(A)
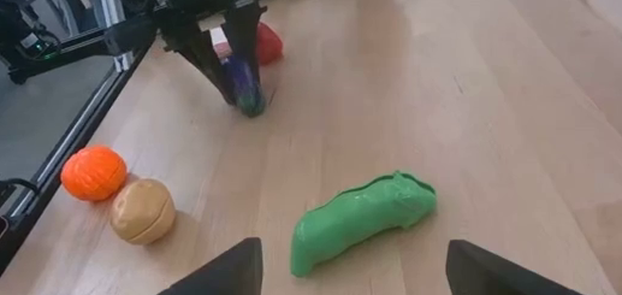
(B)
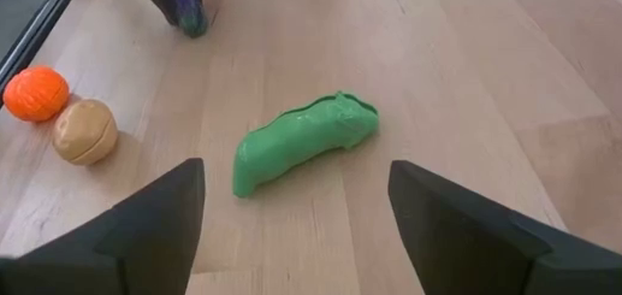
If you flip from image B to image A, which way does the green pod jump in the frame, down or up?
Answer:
down
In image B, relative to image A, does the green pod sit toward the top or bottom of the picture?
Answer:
top
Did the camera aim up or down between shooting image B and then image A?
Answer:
up
